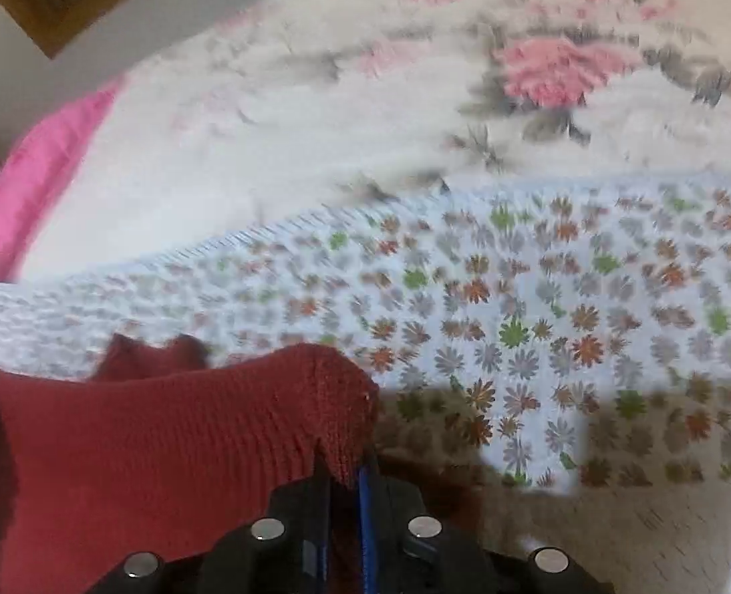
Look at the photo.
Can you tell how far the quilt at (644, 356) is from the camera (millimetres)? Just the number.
151

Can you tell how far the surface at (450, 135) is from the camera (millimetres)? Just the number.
292

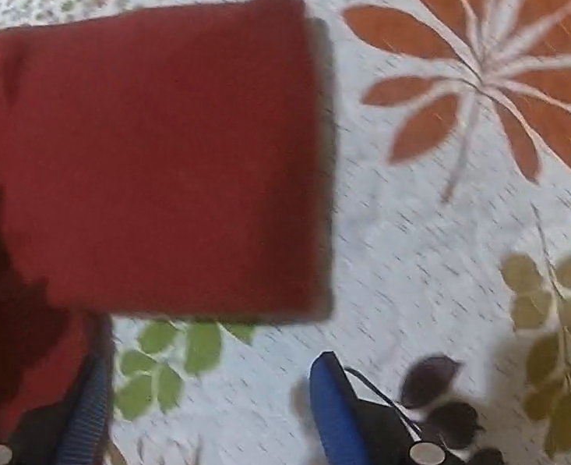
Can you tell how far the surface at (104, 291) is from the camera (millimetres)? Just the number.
240

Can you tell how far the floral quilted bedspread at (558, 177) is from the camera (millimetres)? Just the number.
202

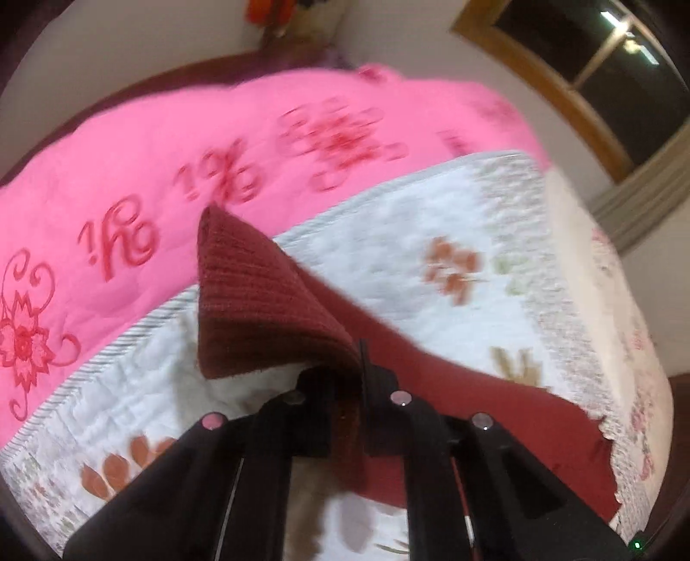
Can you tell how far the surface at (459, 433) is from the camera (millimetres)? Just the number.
66

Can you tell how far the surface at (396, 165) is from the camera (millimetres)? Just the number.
228

